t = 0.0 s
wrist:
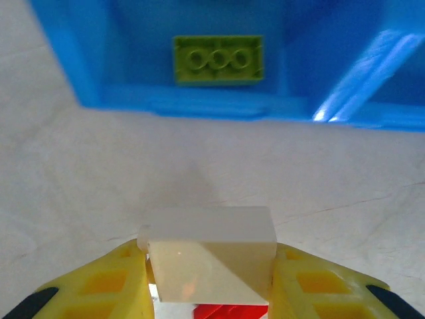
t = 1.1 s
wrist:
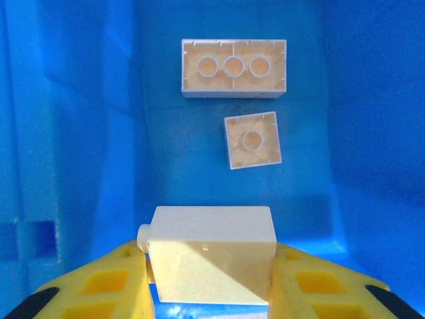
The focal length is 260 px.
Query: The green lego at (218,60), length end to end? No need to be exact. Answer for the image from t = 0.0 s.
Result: 6 centimeters
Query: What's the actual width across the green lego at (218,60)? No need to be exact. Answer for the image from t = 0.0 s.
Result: 3 centimeters
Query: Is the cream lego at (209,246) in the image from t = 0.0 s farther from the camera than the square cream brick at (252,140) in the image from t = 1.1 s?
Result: no
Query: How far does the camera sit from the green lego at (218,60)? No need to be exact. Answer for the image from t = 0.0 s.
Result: 19 centimeters
